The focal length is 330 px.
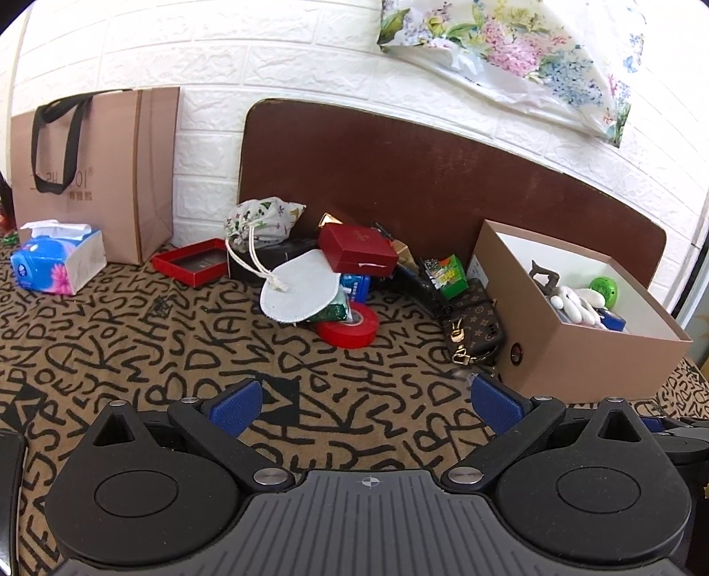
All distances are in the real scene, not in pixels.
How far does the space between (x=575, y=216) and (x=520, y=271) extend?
0.254 m

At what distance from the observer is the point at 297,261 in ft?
1.272

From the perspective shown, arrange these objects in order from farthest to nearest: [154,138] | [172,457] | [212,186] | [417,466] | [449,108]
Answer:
[212,186] → [449,108] → [154,138] → [417,466] → [172,457]

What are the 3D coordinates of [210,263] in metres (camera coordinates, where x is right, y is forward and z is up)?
(-0.233, 0.449, 0.057)

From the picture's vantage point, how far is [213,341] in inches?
12.71

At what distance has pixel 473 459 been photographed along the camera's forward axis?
0.218ft

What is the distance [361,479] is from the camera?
60 millimetres

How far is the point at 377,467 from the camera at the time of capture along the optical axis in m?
0.241

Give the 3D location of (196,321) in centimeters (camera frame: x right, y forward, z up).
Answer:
(-19.4, 34.0, -2.3)

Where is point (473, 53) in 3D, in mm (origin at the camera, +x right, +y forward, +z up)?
(155, 368, 365)

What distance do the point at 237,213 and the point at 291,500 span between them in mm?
378

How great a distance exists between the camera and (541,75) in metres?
0.361

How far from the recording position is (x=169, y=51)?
13.13 inches

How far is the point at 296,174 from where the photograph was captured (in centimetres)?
45.5

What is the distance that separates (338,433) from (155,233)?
40.7 cm

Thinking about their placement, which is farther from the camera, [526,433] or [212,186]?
[212,186]

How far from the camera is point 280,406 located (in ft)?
0.904

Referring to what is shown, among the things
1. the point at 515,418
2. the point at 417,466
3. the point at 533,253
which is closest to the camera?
the point at 515,418

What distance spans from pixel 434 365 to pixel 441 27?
1.492 ft

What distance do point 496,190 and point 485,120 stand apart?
114mm

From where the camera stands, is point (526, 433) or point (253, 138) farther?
point (253, 138)

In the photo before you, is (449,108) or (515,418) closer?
(515,418)

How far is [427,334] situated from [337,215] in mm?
223
